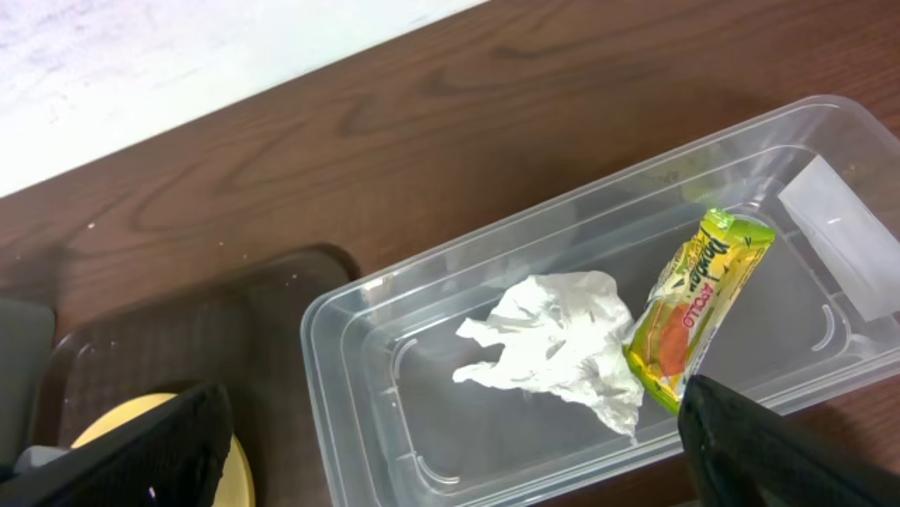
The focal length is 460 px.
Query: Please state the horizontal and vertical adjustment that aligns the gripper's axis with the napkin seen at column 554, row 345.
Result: right 2.7 inches, then down 4.1 inches
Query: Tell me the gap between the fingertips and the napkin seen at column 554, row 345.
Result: roughly 8.2 inches
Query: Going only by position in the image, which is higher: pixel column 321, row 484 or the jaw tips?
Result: the jaw tips
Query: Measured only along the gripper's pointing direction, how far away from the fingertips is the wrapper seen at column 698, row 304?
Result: roughly 6.8 inches
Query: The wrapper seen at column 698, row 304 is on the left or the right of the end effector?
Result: right
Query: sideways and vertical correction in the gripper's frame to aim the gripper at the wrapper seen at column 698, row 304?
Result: right 6.2 inches, then down 3.0 inches
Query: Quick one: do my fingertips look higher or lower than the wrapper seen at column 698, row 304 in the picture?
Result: lower
